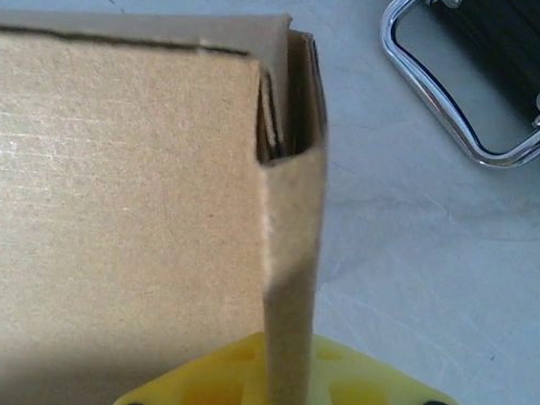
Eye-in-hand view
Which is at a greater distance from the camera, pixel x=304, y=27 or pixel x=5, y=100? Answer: pixel x=304, y=27
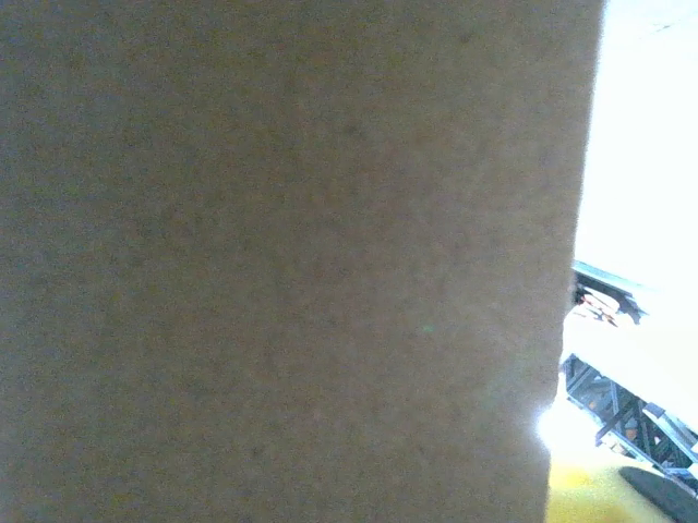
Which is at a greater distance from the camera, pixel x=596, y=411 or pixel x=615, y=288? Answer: pixel x=596, y=411
